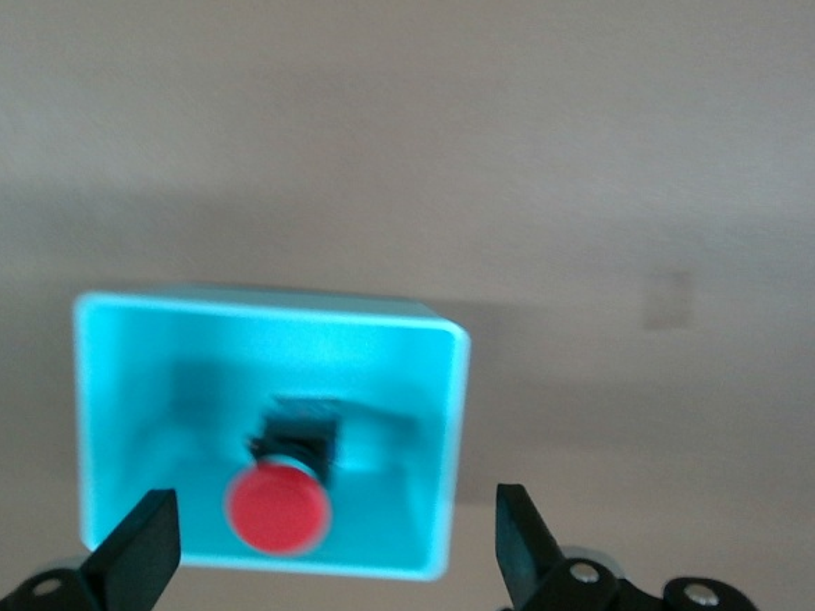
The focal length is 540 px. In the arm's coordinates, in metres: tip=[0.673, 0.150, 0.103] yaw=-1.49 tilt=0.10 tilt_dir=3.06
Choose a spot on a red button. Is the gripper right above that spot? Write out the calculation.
Red button: at (278, 505)
Where the gripper would land: (357, 373)
Error right in the image: about -0.027 m
Error up in the image: about -0.025 m
Image right, in the arm's axes = (cos(yaw), sin(yaw)) = (cos(-1.49), sin(-1.49)) = (0.081, -0.997)
Image up, in the arm's axes = (-sin(yaw), cos(yaw)) = (0.997, 0.081)
Move = error right * image right + error up * image up = -0.027 * (0.081, -0.997) + (-0.025) * (0.997, 0.081) = (-0.027, 0.025) m
Target = tip + move = (0.673, 0.150) + (-0.027, 0.025) = (0.646, 0.175) m
Length of the move = sqrt((-0.027)^2 + 0.025^2) = 0.037 m
Lined up (within 0.02 m)? 0.037 >= 0.02, so no
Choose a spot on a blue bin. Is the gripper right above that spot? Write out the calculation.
Blue bin: at (182, 366)
Where the gripper would land: (357, 373)
Error right in the image: about -0.090 m
Error up in the image: about 0.005 m
Image right, in the arm's axes = (cos(yaw), sin(yaw)) = (cos(-1.49), sin(-1.49)) = (0.081, -0.997)
Image up, in the arm's axes = (-sin(yaw), cos(yaw)) = (0.997, 0.081)
Move = error right * image right + error up * image up = -0.090 * (0.081, -0.997) + 0.005 * (0.997, 0.081) = (-0.002, 0.090) m
Target = tip + move = (0.673, 0.150) + (-0.002, 0.090) = (0.671, 0.240) m
Length of the move = sqrt((-0.002)^2 + 0.090^2) = 0.090 m
Lined up (within 0.02 m)? 0.090 >= 0.02, so no
